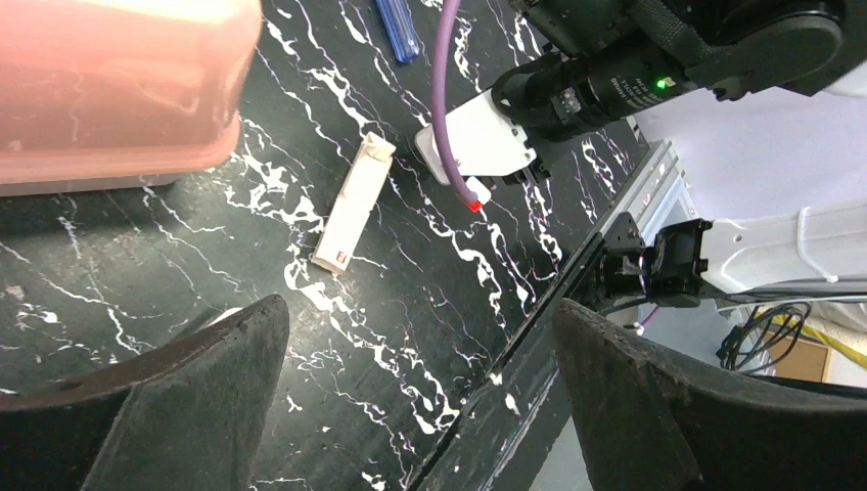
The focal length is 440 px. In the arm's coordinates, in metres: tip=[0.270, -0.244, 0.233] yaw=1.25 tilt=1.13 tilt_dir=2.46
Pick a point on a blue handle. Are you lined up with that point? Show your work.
Blue handle: pixel (402, 33)
Where the gripper would land if lowered vertically: (246, 305)
Gap right in the picture ~ 0.120 m
Gap up in the picture ~ 0.251 m
Picture right, in the arm's axes = (cos(yaw), sin(yaw)) = (cos(1.25), sin(1.25)) = (0.315, 0.949)
Picture up, in the arm's axes = (-sin(yaw), cos(yaw)) = (-0.949, 0.315)
Move = gap right * picture right + gap up * picture up = 0.120 * (0.315, 0.949) + 0.251 * (-0.949, 0.315) = (-0.200, 0.193) m
New position = tip + move = (0.270, -0.244) + (-0.200, 0.193) = (0.070, -0.051) m
Length of the move = sqrt((-0.200)**2 + 0.193**2) = 0.278 m
Lined up (within 0.02 m)? 0.278 >= 0.02, so no
